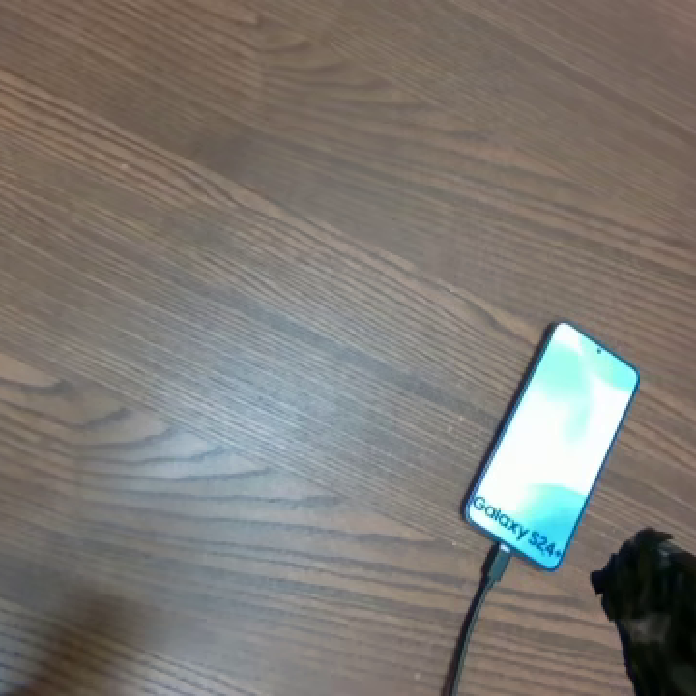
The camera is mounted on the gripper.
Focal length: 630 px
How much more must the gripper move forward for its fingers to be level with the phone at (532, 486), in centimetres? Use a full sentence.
Looking down the gripper's axis, the fingertips are behind the phone at (532, 486) by 26.1 cm.
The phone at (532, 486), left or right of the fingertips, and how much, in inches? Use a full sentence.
The lateral shift required before the jaws line up with the phone at (532, 486) is 6.8 in to the right.
